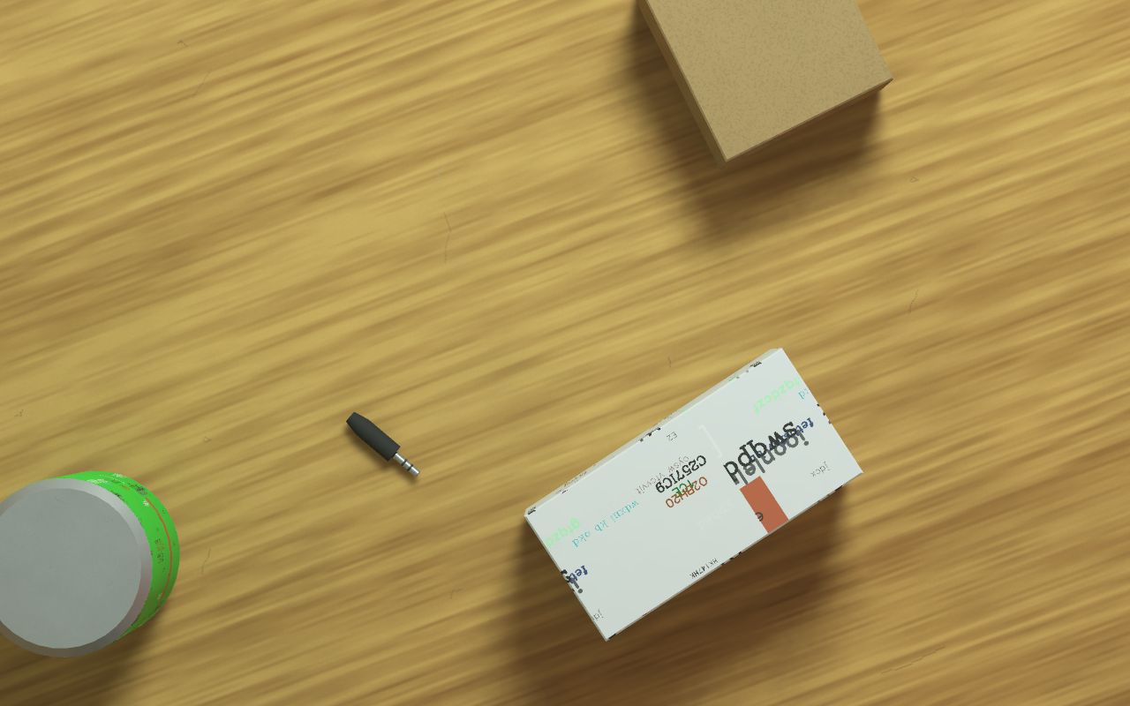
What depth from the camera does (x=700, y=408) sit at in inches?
57.04

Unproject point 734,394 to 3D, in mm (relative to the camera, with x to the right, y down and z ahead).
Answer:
(71, 18, 1449)

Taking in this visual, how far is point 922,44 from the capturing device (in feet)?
5.02

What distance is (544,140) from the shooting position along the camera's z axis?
152.9cm

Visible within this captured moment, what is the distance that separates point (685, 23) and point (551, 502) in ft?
0.70

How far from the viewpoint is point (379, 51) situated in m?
1.53

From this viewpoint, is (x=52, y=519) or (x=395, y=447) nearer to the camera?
(x=52, y=519)

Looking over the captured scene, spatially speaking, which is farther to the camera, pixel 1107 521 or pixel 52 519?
pixel 1107 521

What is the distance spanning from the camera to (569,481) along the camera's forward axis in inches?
59.56

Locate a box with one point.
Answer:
[692, 492]

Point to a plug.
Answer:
(379, 441)

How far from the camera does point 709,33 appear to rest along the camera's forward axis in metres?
1.47

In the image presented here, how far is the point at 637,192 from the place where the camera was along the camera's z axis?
5.016 feet

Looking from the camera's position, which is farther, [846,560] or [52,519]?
[846,560]

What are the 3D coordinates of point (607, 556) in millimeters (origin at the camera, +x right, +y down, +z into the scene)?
(18, 85, 1448)

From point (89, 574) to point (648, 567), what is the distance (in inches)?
9.15

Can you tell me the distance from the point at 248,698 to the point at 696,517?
0.23m

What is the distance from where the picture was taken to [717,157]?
4.946 feet

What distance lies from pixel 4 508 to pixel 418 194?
24.0cm
